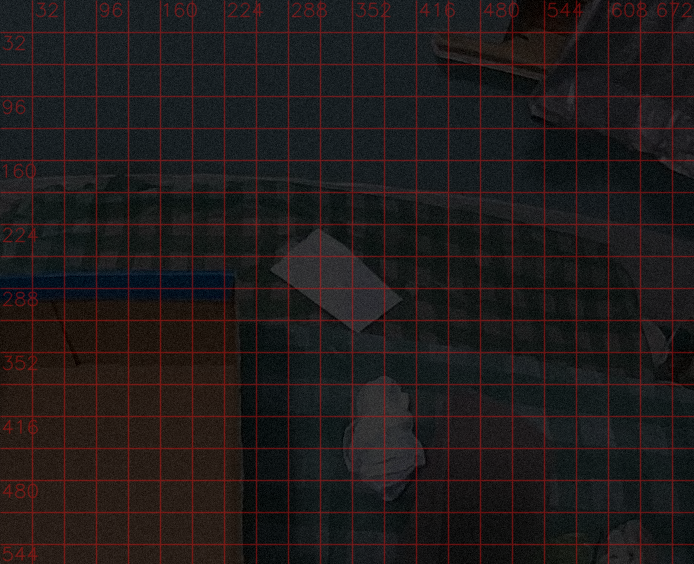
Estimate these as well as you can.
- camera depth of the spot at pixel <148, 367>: 43 cm
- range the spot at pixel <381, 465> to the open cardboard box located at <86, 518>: 21 cm
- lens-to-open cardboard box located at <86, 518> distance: 34 cm
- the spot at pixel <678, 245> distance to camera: 114 cm
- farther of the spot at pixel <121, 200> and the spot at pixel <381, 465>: The spot at pixel <121, 200>
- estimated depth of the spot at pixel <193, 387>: 42 cm
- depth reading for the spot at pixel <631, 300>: 103 cm
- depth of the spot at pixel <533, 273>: 104 cm
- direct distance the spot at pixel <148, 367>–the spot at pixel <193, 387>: 4 cm
